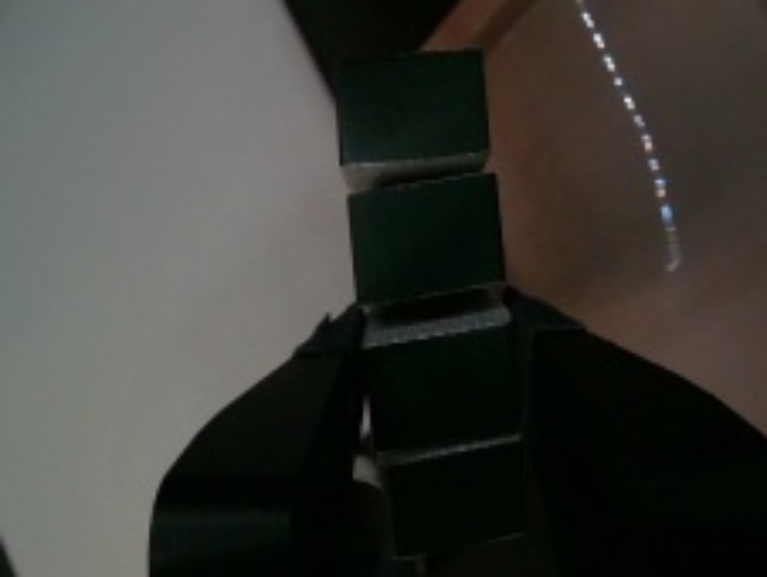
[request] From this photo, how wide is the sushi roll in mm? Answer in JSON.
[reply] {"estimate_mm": 33}
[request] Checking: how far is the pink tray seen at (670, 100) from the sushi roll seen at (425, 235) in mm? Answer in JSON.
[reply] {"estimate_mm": 139}
